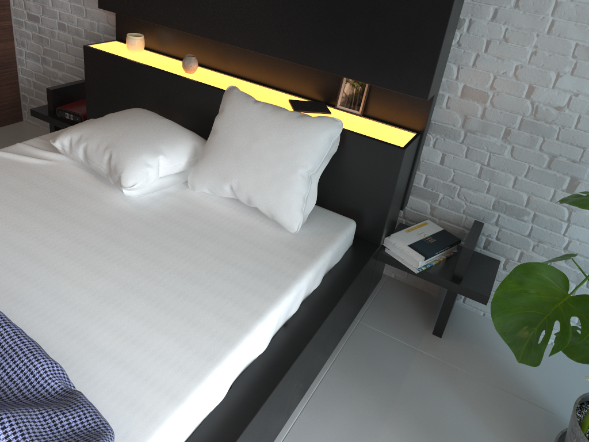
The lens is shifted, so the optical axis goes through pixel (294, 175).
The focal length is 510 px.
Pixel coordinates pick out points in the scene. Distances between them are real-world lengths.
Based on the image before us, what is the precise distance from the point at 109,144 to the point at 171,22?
694 millimetres

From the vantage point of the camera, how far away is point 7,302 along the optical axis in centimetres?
138

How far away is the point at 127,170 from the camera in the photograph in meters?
1.87

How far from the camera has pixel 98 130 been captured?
204 cm

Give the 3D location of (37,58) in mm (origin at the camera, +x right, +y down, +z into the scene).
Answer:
(-1581, -721, 3128)

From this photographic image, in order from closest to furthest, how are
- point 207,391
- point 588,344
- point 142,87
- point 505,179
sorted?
1. point 207,391
2. point 588,344
3. point 505,179
4. point 142,87

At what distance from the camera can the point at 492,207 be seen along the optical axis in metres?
2.10

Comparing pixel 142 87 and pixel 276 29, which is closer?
pixel 276 29

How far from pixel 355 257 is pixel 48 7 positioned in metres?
2.31

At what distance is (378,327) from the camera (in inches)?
83.9

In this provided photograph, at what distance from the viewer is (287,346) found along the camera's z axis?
152 centimetres

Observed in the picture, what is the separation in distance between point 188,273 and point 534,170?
1.36m

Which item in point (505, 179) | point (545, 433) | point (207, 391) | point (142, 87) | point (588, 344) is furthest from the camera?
point (142, 87)

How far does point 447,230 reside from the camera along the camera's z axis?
2.23m

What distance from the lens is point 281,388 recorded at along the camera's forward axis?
4.72ft

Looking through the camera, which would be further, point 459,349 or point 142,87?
point 142,87

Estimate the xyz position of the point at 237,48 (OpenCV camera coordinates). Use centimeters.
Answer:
(-26, -58, 233)

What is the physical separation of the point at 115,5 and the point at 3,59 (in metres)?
1.18

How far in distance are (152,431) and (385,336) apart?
1.20m

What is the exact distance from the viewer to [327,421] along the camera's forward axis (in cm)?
170

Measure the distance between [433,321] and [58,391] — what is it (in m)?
1.61

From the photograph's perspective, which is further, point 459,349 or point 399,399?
point 459,349

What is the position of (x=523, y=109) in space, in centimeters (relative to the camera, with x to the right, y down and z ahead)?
(86, -25, 191)
